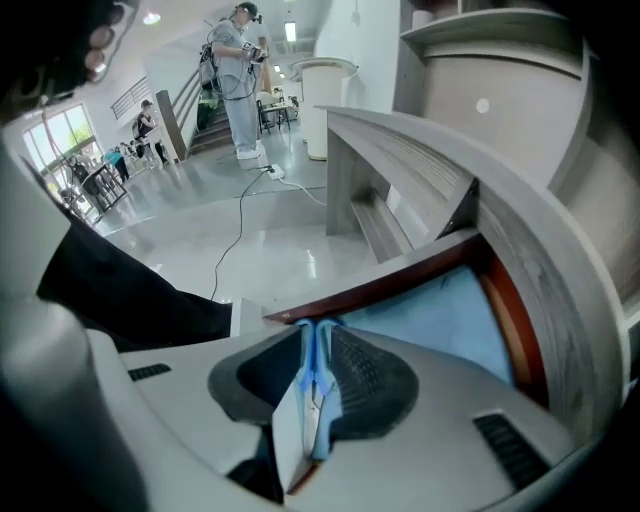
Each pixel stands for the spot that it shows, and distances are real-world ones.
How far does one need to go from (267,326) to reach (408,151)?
0.769 ft

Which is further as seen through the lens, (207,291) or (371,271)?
(207,291)

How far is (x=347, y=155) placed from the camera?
0.599 meters

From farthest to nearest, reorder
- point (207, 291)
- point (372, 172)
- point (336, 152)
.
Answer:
point (207, 291) > point (372, 172) > point (336, 152)

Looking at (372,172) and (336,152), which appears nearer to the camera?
(336,152)

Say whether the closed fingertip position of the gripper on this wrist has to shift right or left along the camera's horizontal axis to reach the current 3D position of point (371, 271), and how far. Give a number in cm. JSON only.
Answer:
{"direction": "right", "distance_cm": 5.2}

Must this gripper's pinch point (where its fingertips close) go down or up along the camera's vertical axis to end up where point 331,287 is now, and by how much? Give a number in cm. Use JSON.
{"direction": "up", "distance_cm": 2.1}

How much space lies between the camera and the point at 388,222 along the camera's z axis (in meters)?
0.646

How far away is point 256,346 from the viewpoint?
6.8 cm

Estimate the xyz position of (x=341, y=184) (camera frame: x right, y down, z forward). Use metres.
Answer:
(0.115, -0.332, 0.709)

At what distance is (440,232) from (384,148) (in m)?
0.136

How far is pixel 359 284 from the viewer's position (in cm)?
12.3

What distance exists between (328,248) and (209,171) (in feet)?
4.528

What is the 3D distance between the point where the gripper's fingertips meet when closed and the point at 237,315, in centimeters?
6.4

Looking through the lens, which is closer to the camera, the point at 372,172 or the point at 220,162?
the point at 372,172

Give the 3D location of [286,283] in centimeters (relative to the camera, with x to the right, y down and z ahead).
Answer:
(-17.4, 17.7, 80.6)

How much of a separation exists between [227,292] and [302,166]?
40.46 inches

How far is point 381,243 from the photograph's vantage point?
1.933 ft

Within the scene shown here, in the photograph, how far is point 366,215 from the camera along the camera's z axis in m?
0.694

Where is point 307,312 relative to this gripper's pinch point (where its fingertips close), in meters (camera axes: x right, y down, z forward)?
(-0.004, 0.009, 0.039)

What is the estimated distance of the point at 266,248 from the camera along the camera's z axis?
0.933 meters

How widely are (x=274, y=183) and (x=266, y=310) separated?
0.934 meters

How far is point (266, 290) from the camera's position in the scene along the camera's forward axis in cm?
78.1

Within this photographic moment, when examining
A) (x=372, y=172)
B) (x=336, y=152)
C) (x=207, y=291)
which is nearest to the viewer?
(x=336, y=152)

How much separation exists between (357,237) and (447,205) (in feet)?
2.886

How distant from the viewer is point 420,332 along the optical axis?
0.108m

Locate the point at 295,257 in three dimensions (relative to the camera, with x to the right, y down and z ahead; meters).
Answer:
(-0.137, 0.038, 0.896)
